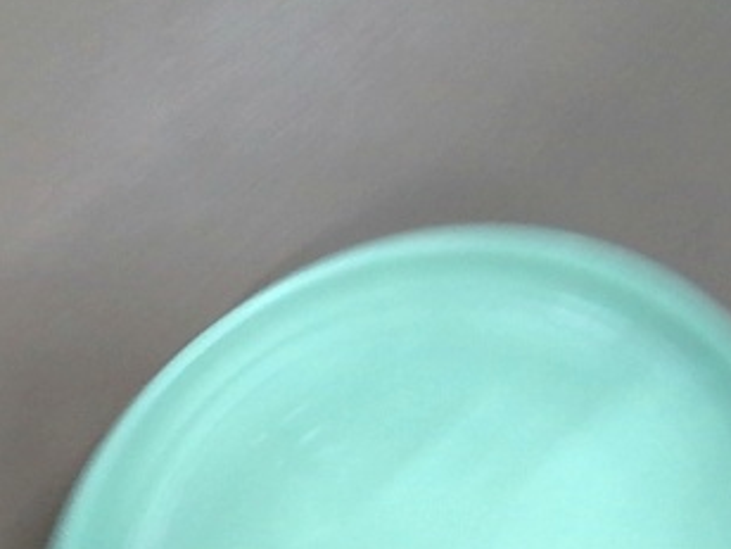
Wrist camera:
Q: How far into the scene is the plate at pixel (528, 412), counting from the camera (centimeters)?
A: 23.3 centimeters
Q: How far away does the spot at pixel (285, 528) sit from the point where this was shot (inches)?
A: 8.7 inches
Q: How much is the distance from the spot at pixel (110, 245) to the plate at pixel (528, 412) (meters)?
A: 0.111 meters
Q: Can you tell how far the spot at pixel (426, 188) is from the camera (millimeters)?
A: 231 millimeters
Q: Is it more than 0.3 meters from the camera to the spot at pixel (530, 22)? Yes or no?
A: no
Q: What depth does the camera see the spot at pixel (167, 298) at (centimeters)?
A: 21.9 centimeters
